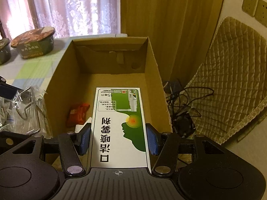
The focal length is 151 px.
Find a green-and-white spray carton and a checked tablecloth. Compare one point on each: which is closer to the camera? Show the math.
Green-and-white spray carton: pixel (119, 126), depth ≈ 13.5 cm
Checked tablecloth: pixel (28, 70), depth ≈ 50.4 cm
Comparison: 13.5 < 50.4
Closer: green-and-white spray carton
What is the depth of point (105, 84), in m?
0.441
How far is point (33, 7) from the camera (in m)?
1.180
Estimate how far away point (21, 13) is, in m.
1.191
